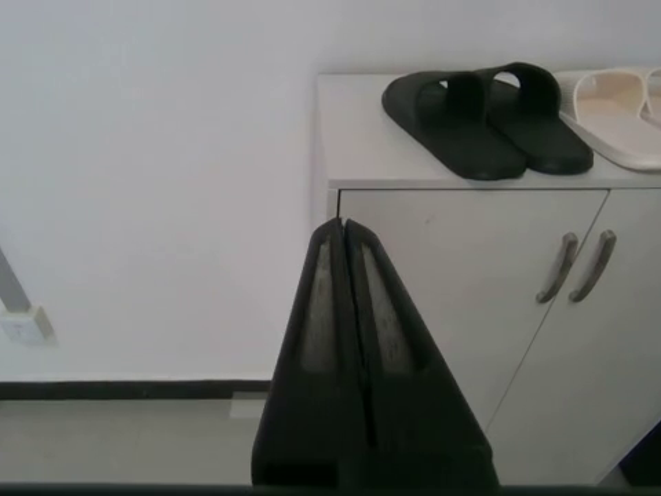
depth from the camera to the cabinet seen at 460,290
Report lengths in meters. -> Looks like 0.521 meters.
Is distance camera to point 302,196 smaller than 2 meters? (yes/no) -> Yes
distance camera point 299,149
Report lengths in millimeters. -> Maybe 727 millimeters.
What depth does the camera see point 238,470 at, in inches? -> Depth: 39.3 inches.
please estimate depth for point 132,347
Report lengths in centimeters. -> I'd say 99.4 centimeters.
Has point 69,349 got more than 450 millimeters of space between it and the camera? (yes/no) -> Yes
